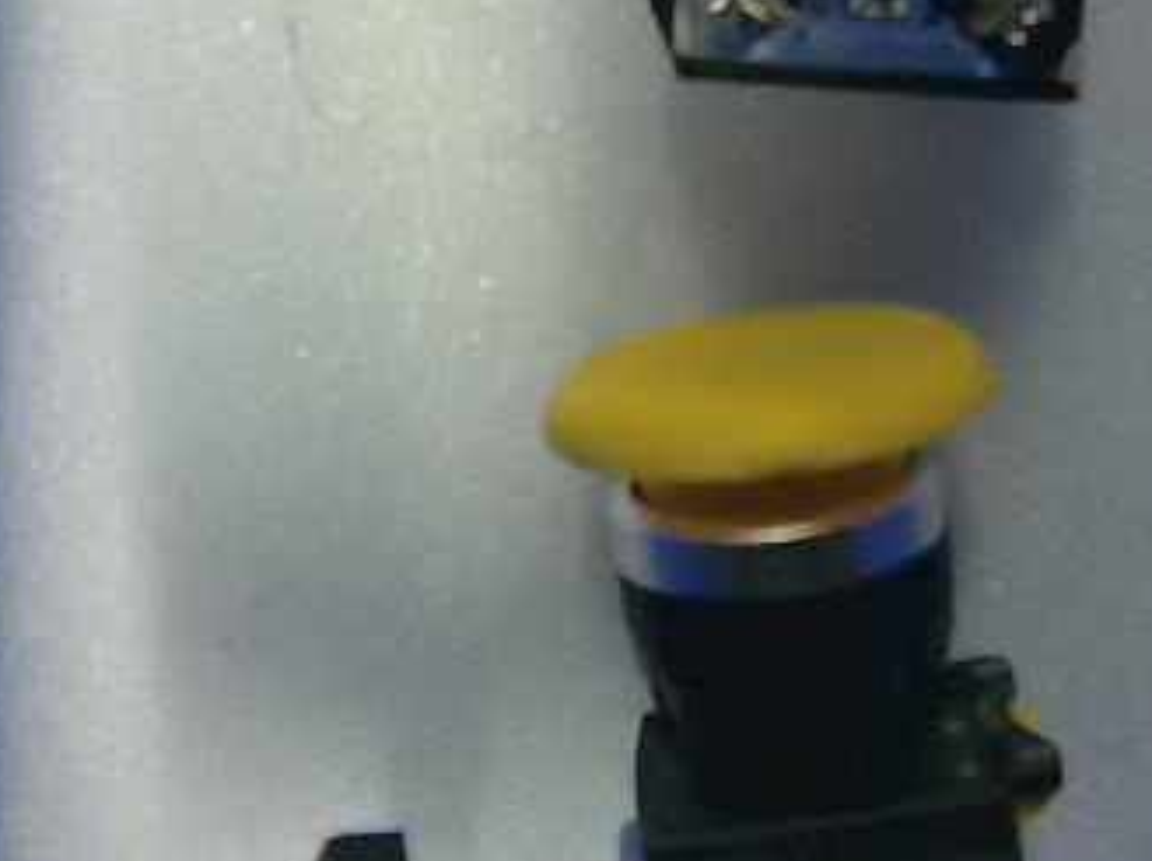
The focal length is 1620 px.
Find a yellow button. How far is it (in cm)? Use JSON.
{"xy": [779, 390], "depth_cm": 13.5}
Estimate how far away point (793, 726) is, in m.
0.137
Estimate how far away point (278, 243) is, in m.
0.160
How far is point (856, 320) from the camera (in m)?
0.154
